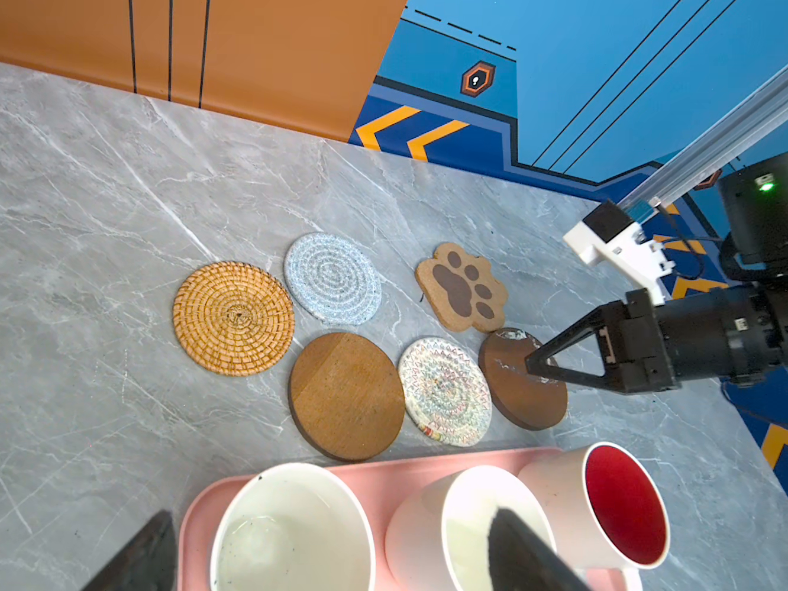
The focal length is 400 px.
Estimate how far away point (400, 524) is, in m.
0.279
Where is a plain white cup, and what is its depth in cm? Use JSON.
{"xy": [438, 532], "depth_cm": 22.9}
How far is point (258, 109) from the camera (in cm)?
51.3
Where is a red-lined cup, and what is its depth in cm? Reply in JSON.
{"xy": [630, 529], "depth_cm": 33.1}
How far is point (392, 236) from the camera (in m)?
0.485
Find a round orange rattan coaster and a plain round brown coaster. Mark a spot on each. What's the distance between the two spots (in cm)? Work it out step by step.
Round orange rattan coaster: at (232, 310), depth ≈ 35.8 cm
Plain round brown coaster: at (346, 391), depth ≈ 35.2 cm
Difference in the image plane ≈ 12.3 cm
Depth difference = 35.8 - 35.2 = 0.6 cm
Straight-line distance = √(difference in the image plane² + depth difference²) = √(12.3² + 0.6²) = 12.3 cm
